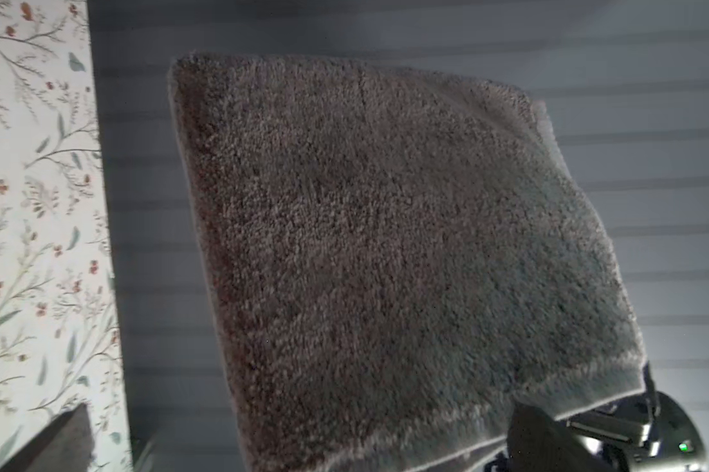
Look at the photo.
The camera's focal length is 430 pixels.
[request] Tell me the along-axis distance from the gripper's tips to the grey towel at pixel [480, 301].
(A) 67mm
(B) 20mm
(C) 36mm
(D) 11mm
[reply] (A)
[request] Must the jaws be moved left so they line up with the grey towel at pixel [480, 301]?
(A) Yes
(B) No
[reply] (B)
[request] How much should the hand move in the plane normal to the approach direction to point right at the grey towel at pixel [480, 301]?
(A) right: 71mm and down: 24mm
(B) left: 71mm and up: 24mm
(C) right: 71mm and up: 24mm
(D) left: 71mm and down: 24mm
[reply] (A)
